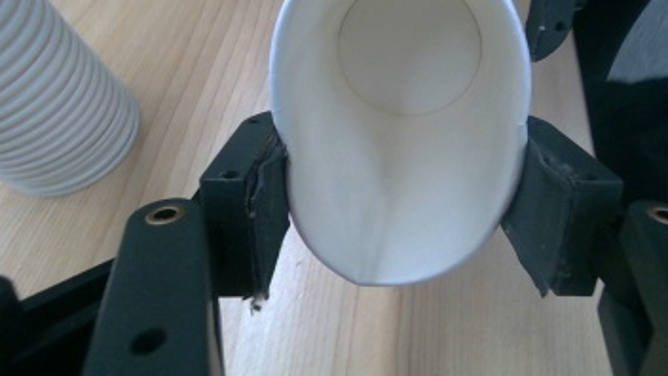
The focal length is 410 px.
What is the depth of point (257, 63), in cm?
24.3
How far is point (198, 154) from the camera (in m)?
0.214
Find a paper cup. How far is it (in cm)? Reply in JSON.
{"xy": [401, 73], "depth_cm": 13.0}
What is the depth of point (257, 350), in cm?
16.6
